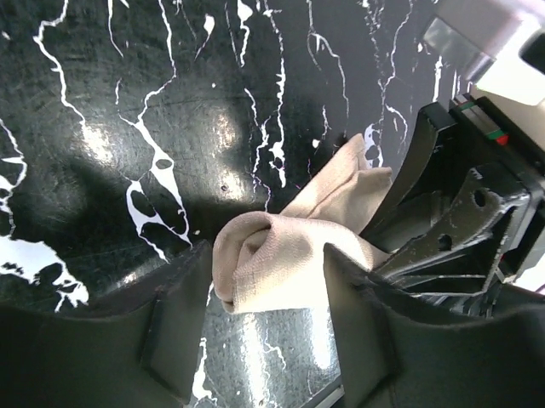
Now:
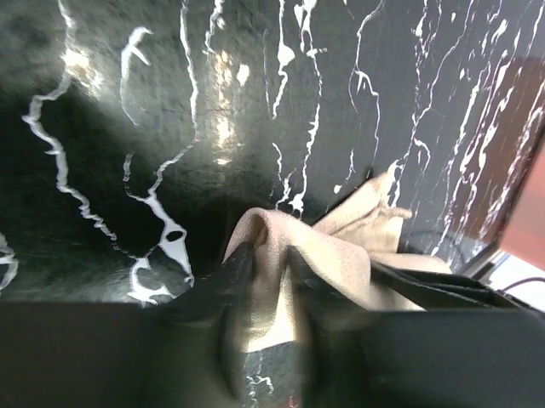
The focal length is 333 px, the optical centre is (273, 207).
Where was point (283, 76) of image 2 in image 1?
[246, 29]
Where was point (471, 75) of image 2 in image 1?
[430, 50]
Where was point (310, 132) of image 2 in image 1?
[278, 83]
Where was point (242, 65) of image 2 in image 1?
[207, 17]
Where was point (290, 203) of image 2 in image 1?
[271, 150]
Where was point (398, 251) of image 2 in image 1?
hidden
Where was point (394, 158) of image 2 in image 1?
[369, 122]
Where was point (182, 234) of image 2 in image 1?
[171, 163]
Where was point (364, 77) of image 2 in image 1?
[321, 39]
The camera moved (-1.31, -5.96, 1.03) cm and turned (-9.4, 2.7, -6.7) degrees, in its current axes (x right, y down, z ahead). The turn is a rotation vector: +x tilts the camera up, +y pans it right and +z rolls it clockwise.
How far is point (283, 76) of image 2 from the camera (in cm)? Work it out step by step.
Same point in image 1: (246, 29)
Lens distortion: small
Corrected for the turn = (246, 29) rotated by (9.4, -2.7, 6.7) degrees = (253, -53)
Shift in y = -53 - 76 = -129 px
Pixels from centre = -53 - 207 = -260 px
Depth = (focal length * move down - pixels from centre * move ahead) / shift = (333 * (-5.96) - (-260) * 1.03) / (-129) = (-1984.68 - (-267.8)) / (-129) = -1716.88 / (-129) = 13.3 cm
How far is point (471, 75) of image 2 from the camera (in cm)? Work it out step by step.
Same point in image 1: (430, 50)
Lens distortion: small
Corrected for the turn = (430, 50) rotated by (9.4, -2.7, 6.7) degrees = (446, 3)
Shift in y = 3 - 75 = -72 px
Pixels from centre = 3 - 207 = -204 px
Depth = (focal length * move down - pixels from centre * move ahead) / shift = (333 * (-5.96) - (-204) * 1.03) / (-72) = (-1984.68 - (-210.12)) / (-72) = -1774.56 / (-72) = 24.6 cm
